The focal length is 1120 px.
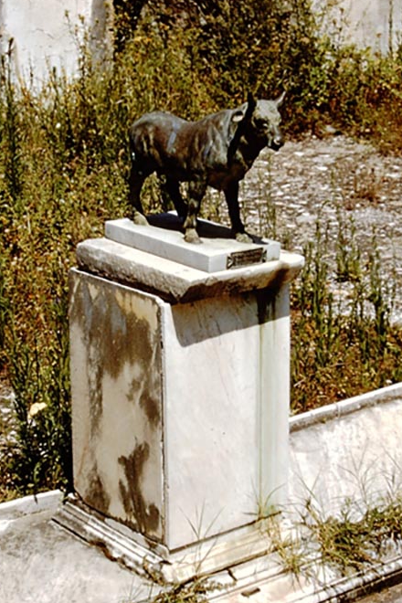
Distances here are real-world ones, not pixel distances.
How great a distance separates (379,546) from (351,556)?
0.42 feet

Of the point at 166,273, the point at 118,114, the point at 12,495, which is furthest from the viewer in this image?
the point at 118,114

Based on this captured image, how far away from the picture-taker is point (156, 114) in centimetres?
367

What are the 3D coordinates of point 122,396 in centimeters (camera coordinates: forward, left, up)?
(349, 24, -30)

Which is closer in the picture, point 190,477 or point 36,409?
point 190,477

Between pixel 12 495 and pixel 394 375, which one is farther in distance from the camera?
pixel 394 375

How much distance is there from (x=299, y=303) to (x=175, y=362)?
2.28 m

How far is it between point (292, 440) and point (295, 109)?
4997 millimetres

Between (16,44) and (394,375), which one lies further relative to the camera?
(16,44)

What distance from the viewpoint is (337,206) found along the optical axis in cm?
692

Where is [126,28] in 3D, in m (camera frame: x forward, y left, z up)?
(8.85, 0.59, 2.16)

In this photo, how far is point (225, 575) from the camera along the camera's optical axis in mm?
3468

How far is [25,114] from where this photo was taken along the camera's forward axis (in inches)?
287

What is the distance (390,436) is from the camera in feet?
14.2

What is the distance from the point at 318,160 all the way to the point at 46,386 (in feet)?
14.0

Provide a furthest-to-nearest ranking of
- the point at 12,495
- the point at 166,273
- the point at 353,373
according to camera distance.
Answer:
the point at 353,373
the point at 12,495
the point at 166,273

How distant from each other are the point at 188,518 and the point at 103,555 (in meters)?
0.31

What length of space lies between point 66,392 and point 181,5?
5813 mm

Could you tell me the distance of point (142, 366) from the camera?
11.1 ft

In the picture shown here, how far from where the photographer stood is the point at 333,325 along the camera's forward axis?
17.0 feet

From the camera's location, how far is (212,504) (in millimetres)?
3507

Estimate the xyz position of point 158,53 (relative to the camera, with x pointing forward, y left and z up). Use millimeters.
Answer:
(8684, 330, 1926)

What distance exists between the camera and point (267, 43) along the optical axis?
8817 mm
